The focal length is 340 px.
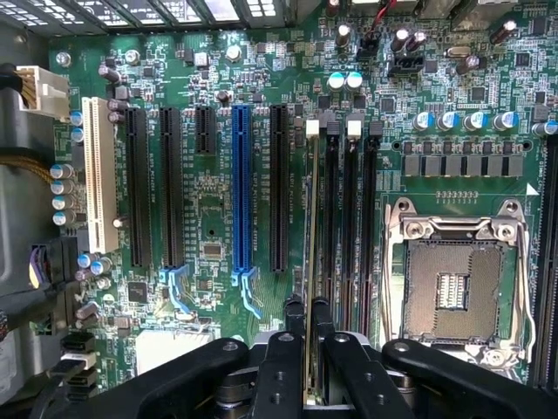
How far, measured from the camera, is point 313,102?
0.186 m

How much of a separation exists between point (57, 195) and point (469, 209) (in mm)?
239

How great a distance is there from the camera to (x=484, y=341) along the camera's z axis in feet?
0.614

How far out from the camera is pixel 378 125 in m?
0.166

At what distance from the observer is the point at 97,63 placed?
19.5 centimetres

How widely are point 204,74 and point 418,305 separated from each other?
0.573 ft

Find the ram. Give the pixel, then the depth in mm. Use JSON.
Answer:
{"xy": [309, 253], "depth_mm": 191}

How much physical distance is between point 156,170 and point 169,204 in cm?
2.3

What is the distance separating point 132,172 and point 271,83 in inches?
3.61

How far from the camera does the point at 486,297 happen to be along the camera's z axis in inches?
7.30

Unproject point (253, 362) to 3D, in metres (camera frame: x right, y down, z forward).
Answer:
(-0.008, 0.045, 0.104)

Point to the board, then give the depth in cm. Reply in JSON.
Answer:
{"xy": [219, 105], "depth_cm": 19.1}

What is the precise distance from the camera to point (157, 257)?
0.204m

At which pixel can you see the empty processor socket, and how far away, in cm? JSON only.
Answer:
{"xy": [453, 283], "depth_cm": 18.6}

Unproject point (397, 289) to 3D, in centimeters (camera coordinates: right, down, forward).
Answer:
(6.6, 4.2, 19.0)

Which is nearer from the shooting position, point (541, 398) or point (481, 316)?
point (541, 398)

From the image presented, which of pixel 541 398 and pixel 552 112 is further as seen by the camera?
pixel 552 112

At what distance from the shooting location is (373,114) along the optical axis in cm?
18.3

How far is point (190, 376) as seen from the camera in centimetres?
8.9
